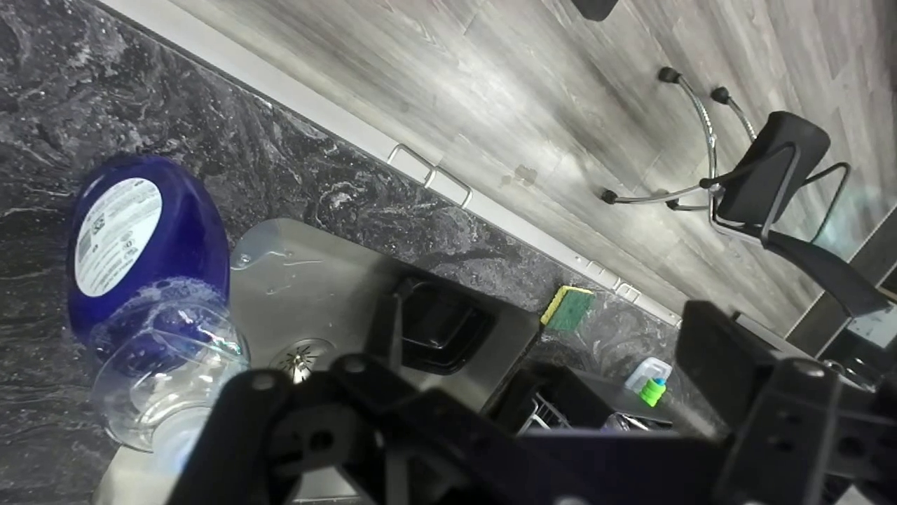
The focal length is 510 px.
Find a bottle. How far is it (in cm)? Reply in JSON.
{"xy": [148, 264], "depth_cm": 28.3}
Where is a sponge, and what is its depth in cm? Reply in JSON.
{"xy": [568, 307], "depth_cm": 84.0}
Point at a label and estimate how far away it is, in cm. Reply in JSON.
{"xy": [120, 223], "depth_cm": 31.2}
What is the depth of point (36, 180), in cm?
36.9
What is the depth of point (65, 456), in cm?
49.5
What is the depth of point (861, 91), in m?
3.204
